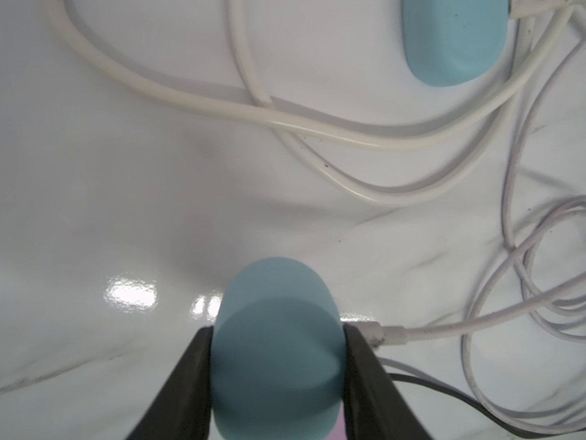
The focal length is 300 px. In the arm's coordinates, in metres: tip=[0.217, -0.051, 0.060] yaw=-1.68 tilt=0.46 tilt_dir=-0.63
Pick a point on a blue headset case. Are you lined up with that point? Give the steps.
Blue headset case: at (275, 363)
Going straight down, the gripper lands at: (280, 345)
Error right in the image ≈ -0.007 m
Error up in the image ≈ 0.009 m (measured parallel to the ground, though from here the point appears below the landing spot)
Image right, in the arm's axes = (cos(yaw), sin(yaw)) = (cos(-1.68), sin(-1.68)) = (-0.109, -0.994)
Image up, in the arm's axes = (-sin(yaw), cos(yaw)) = (0.994, -0.109)
Move = error right × image right + error up × image up = -0.007 × (-0.109, -0.994) + 0.009 × (0.994, -0.109) = (0.010, 0.006) m
New position = tip + move = (0.217, -0.051) + (0.010, 0.006) = (0.227, -0.045) m
Distance to move = √(0.010² + 0.006²) = 0.012 m
Lined up (within 0.02 m)? 0.012 < 0.02, so yes
